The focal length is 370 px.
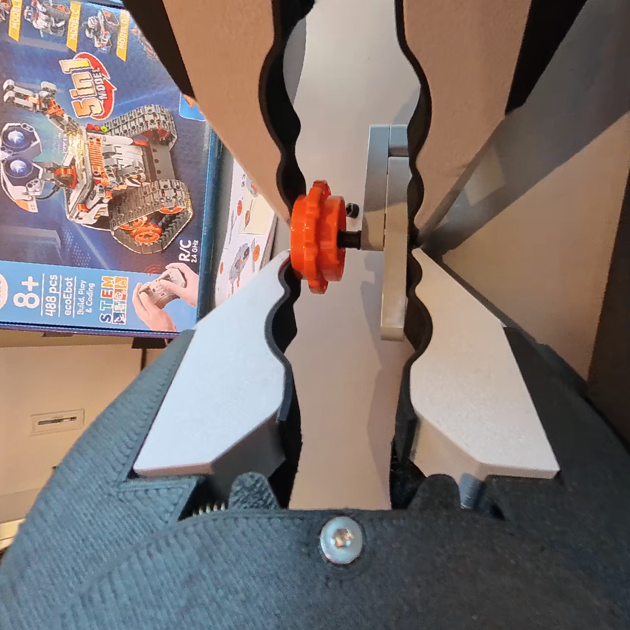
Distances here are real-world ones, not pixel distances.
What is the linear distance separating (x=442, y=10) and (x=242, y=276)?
0.852ft

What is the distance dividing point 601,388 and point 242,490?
7.5cm

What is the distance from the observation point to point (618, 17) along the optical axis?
0.081 meters

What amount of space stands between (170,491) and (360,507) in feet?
0.459

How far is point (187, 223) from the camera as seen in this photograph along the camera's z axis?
385 mm

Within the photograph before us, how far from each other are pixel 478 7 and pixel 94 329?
0.419 m

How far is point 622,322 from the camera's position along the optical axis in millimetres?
70

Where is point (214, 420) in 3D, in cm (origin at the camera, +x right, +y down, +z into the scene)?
(-1.8, 2.0, 7.5)

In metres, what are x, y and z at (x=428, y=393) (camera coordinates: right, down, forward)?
(0.024, 0.016, 0.075)

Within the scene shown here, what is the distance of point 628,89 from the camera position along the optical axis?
80 millimetres

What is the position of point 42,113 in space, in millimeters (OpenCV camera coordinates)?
(-251, -191, 359)

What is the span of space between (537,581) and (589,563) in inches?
0.43

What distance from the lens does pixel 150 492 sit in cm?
6.6

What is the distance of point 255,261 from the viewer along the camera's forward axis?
11.28 inches

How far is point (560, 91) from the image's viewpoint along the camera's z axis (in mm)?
94

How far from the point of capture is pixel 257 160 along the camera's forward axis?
0.354 feet

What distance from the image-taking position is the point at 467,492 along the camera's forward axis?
0.066 metres
